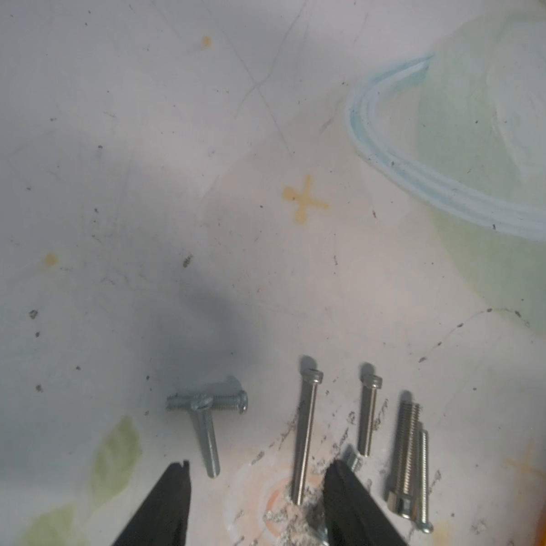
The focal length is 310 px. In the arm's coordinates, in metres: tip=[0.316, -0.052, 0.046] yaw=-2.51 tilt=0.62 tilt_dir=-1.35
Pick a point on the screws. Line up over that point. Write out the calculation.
Screws: at (369, 412)
Where the gripper would land: (232, 425)
Error right in the picture ≈ 0.066 m
Error up in the picture ≈ 0.001 m
Picture right, in the arm's axes = (cos(yaw), sin(yaw)) = (cos(-2.51), sin(-2.51)) = (-0.807, -0.590)
Picture up, in the arm's axes = (-sin(yaw), cos(yaw)) = (0.590, -0.807)
Move = error right * picture right + error up * picture up = 0.066 * (-0.807, -0.590) + 0.001 * (0.590, -0.807) = (-0.053, -0.040) m
Target = tip + move = (0.316, -0.052) + (-0.053, -0.040) = (0.263, -0.092) m
Length of the move = sqrt((-0.053)^2 + (-0.040)^2) = 0.066 m
Lined up before the move (within 0.02 m)? 0.066 >= 0.02, so no
